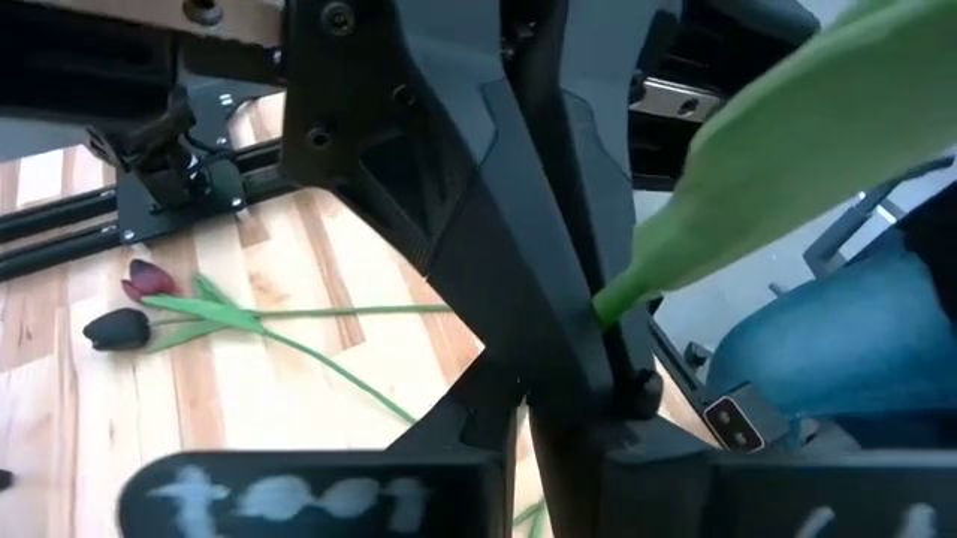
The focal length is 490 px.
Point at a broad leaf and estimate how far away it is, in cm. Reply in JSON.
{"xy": [211, 311], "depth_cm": 43.0}
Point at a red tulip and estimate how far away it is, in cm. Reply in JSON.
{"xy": [151, 281], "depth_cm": 44.0}
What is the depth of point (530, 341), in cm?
7.5
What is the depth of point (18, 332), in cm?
44.0
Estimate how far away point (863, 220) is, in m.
0.904
